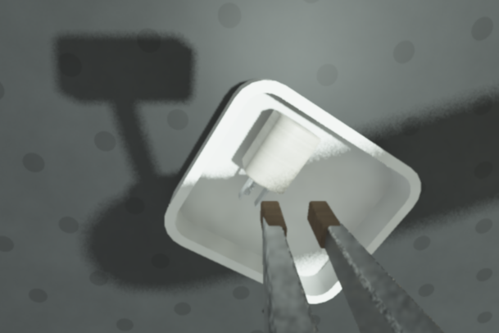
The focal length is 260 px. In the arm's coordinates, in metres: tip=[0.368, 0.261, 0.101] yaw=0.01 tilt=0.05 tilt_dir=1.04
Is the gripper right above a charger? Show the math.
Charger: pixel (277, 155)
Where the gripper would land: (276, 174)
Gap right in the image ≈ -0.009 m
Gap up in the image ≈ 0.029 m
Image right, in the arm's axes = (cos(yaw), sin(yaw)) = (cos(0.01), sin(0.01)) = (1.000, 0.010)
Image up, in the arm's axes = (-sin(yaw), cos(yaw)) = (-0.010, 1.000)
Move = gap right × image right + gap up × image up = -0.009 × (1.000, 0.010) + 0.029 × (-0.010, 1.000) = (-0.009, 0.029) m
Target = tip + move = (0.368, 0.261) + (-0.009, 0.029) = (0.359, 0.290) m
Length of the move = √((-0.009)² + 0.029²) = 0.030 m
Lined up (within 0.02 m)? 0.030 ≥ 0.02, so no
